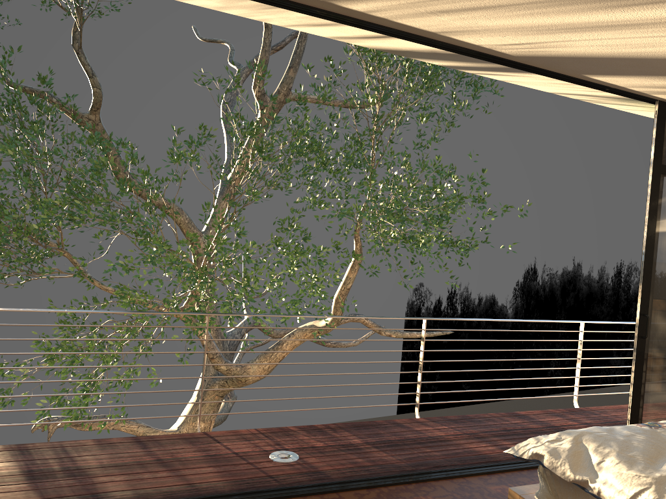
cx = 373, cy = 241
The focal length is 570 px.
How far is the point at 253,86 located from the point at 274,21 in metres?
7.76

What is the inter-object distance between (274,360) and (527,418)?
22.7ft

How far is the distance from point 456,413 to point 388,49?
2869 centimetres

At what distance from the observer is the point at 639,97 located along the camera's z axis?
3.97 m

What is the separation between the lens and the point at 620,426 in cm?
267

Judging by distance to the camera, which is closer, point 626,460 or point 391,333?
point 626,460

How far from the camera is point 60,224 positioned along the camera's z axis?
6.27 metres

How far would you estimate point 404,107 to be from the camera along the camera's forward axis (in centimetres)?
776

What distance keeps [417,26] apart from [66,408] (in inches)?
118

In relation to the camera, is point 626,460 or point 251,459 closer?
point 626,460

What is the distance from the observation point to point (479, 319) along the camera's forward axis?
468 centimetres

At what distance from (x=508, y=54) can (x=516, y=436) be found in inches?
105

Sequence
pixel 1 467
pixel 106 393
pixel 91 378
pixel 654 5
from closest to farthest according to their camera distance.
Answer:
1. pixel 654 5
2. pixel 1 467
3. pixel 106 393
4. pixel 91 378

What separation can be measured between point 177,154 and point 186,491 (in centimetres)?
479

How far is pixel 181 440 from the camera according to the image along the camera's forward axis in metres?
3.55

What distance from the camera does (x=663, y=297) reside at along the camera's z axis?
161 inches

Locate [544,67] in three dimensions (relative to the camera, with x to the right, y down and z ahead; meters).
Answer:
(1.03, -1.05, 3.46)

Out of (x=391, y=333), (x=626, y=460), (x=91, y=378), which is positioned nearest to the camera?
(x=626, y=460)

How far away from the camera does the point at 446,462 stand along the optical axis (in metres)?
3.58

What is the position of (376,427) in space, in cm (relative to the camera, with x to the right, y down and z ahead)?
(2, 134, 412)

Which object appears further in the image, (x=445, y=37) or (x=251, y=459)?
(x=251, y=459)

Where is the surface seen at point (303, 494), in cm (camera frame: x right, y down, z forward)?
(-36, 131, 296)

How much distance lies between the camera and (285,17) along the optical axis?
329cm
